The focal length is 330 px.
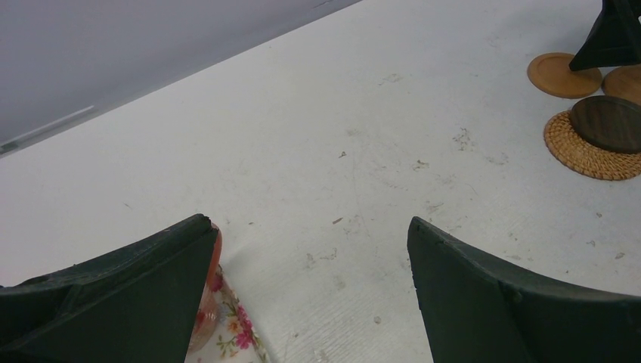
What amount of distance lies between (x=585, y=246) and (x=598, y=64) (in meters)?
0.249

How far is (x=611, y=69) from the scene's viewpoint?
0.449 meters

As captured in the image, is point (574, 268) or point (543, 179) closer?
point (574, 268)

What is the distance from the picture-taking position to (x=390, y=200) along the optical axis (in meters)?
0.370

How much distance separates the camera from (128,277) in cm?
8.5

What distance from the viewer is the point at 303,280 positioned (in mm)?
329

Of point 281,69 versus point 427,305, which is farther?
point 281,69

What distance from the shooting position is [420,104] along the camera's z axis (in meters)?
0.447

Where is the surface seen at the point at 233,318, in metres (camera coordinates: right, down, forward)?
(-0.082, 0.127, 0.312)

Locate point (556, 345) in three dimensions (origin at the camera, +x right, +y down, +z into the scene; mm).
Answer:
(41, 27, 55)

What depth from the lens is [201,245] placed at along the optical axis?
0.134 metres

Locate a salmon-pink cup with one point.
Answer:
(215, 258)

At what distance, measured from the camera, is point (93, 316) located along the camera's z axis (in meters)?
0.072

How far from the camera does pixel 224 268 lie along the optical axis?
343mm

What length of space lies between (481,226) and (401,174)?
0.103 metres

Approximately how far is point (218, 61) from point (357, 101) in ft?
0.857

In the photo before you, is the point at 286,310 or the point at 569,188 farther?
the point at 569,188

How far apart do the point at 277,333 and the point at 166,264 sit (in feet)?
0.751

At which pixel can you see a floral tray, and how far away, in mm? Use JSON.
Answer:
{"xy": [235, 336], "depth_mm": 303}
